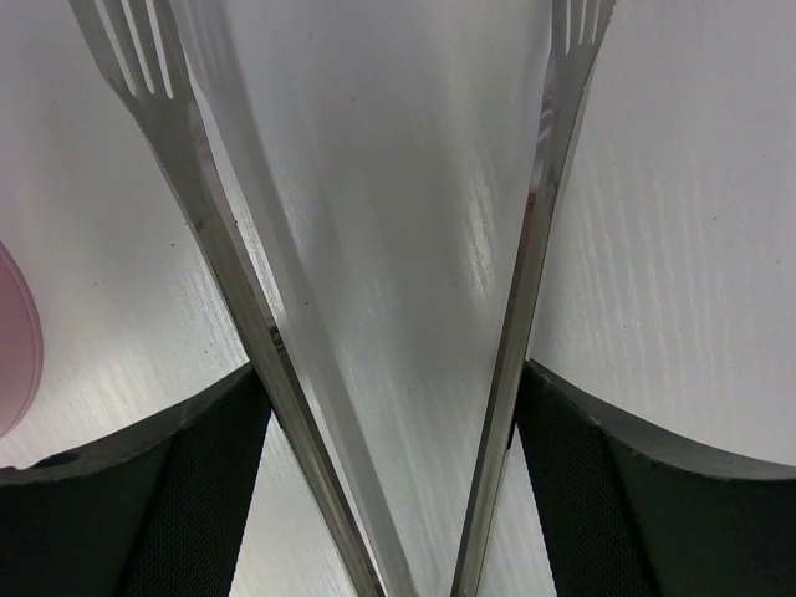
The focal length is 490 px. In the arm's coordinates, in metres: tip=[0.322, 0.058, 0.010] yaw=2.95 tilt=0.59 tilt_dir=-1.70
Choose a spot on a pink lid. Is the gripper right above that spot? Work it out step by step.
Pink lid: at (20, 330)
Going straight down, the gripper lands at: (389, 364)
Offset right in the picture: about -0.111 m
Offset up in the picture: about 0.012 m
Picture right, in the arm's axes = (cos(yaw), sin(yaw)) = (cos(2.95), sin(2.95)) = (-0.982, 0.190)
Picture up, in the arm's axes = (-sin(yaw), cos(yaw)) = (-0.190, -0.982)
Move = offset right * picture right + offset up * picture up = -0.111 * (-0.982, 0.190) + 0.012 * (-0.190, -0.982) = (0.107, -0.033) m
Goal = tip + move = (0.322, 0.058) + (0.107, -0.033) = (0.429, 0.025) m
Length of the move = sqrt(0.107^2 + (-0.033)^2) = 0.112 m
Lined up (within 0.02 m)? 0.112 >= 0.02, so no
